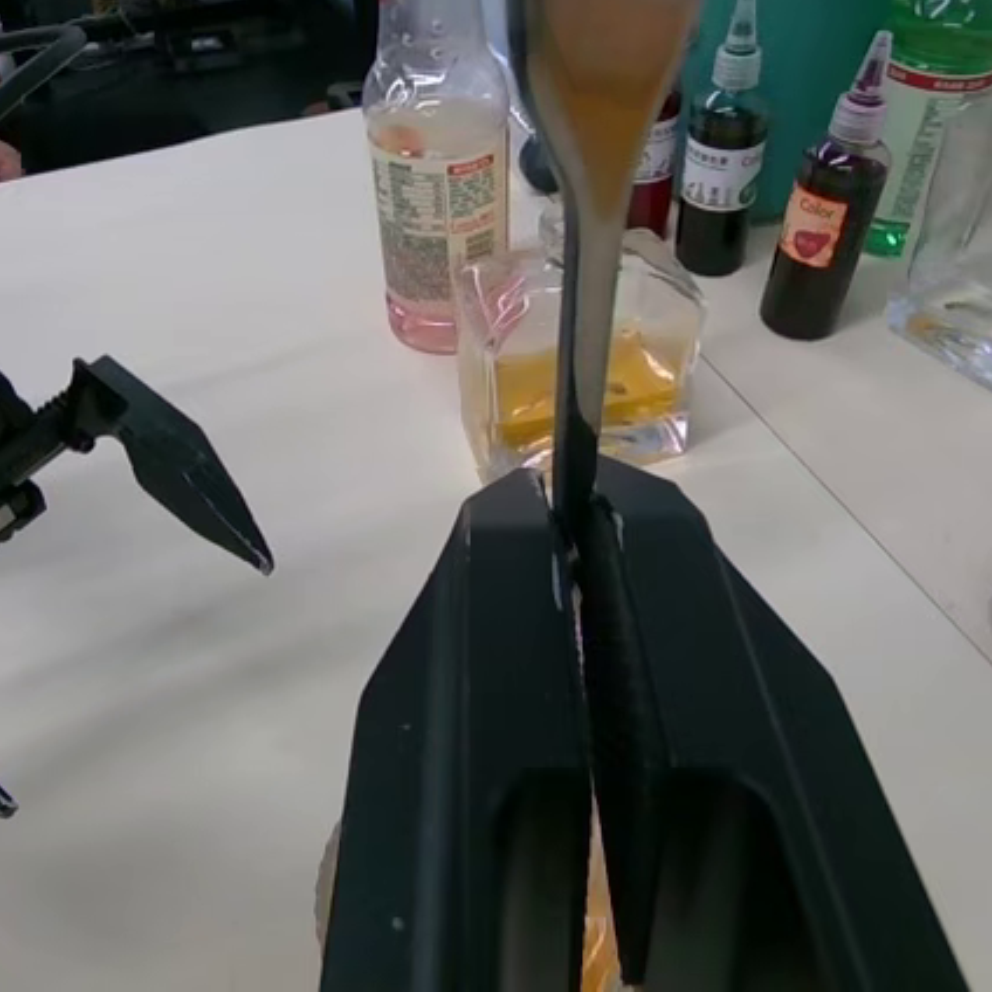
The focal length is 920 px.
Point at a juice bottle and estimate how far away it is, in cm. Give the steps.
Location: (436, 160)
Edges: (366, 126), (508, 126)
Size in the image = 508 - 366 = 142 px
Physical size ≈ 6.1 cm
Depth = focal length * physical size / size in the image = 920 * 6.1 / 142 = 39.5 cm
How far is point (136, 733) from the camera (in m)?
0.312
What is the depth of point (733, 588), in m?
0.070
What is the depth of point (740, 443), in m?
0.411
